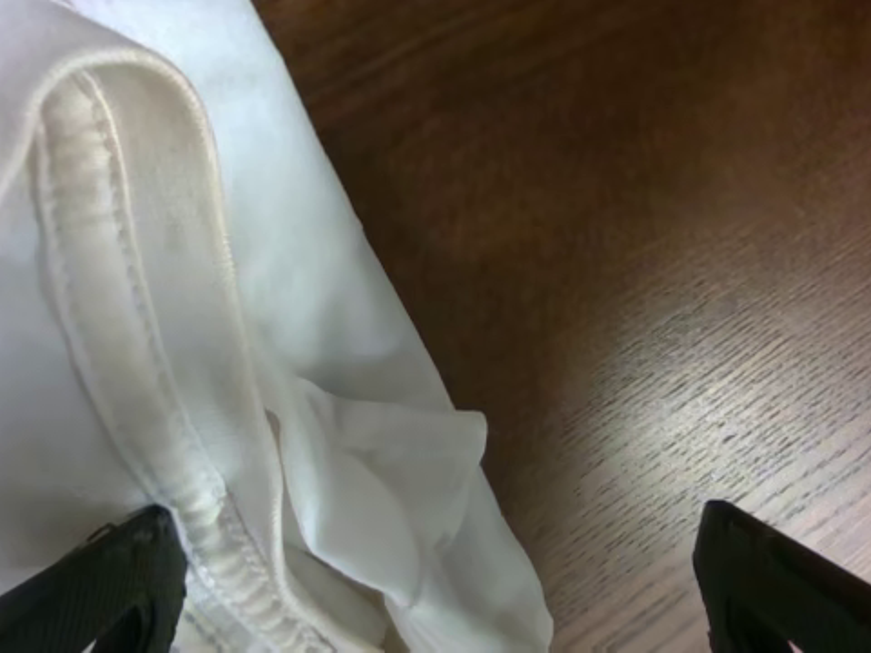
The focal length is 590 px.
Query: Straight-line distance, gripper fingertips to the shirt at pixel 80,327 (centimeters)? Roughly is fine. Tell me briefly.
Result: About 8 cm straight-line.
